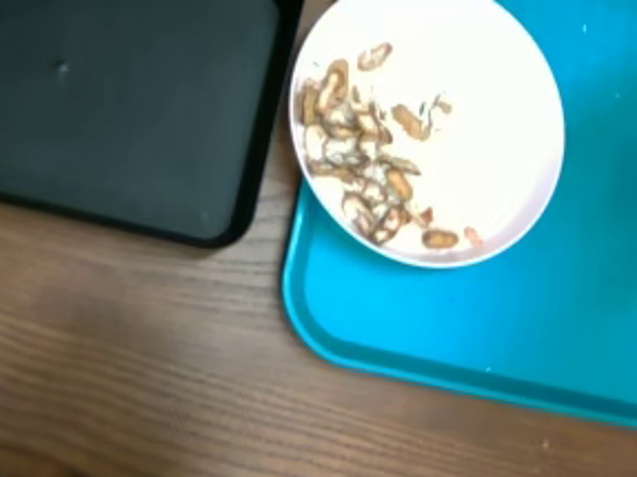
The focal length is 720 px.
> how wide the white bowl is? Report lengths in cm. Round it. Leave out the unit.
19
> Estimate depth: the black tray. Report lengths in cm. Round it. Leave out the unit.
44
